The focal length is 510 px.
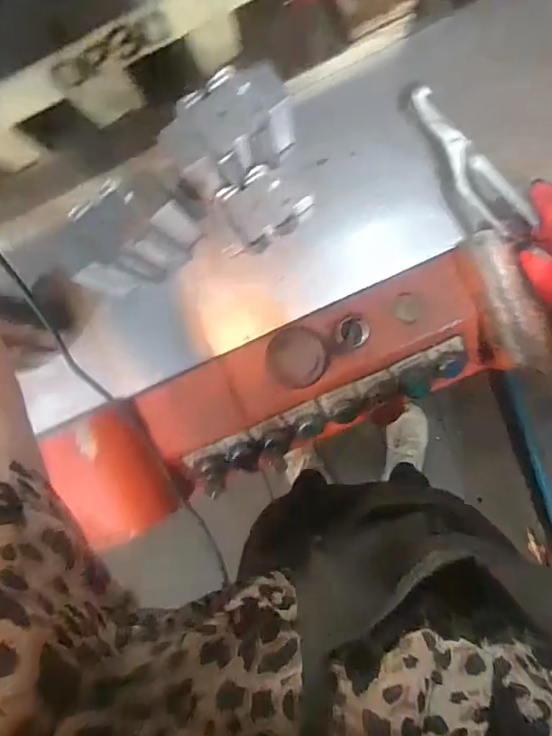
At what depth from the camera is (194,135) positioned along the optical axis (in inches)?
16.73

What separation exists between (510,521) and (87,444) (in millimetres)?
1165

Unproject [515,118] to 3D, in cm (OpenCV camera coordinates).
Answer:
(34.2, -35.6, 72.6)

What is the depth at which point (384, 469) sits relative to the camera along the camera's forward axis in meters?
1.25

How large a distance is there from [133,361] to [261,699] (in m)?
0.42

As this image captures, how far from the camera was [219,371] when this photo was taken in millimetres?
525

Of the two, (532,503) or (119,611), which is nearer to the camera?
(119,611)

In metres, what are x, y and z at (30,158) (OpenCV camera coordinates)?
(-0.230, -0.196, 0.475)

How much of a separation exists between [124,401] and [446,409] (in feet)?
3.38

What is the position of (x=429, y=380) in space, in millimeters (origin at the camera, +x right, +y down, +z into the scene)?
(162, 13, 537)

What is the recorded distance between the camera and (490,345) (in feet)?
1.64

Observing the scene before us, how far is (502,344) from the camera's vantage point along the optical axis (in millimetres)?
485

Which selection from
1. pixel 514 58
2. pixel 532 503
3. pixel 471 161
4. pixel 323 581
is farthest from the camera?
pixel 532 503

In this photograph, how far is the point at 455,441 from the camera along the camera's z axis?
135.0 cm

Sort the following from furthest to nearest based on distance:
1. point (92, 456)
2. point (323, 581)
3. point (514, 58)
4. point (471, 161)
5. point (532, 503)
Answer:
point (532, 503)
point (514, 58)
point (92, 456)
point (471, 161)
point (323, 581)

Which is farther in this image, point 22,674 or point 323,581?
point 323,581

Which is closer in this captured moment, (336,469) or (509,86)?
(509,86)

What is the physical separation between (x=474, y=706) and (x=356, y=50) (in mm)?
496

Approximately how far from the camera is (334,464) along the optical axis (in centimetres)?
131.7

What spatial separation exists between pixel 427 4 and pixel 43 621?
0.53 m

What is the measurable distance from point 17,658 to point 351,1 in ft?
1.68

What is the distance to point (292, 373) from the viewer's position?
1.633 feet

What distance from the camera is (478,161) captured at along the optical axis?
0.44m
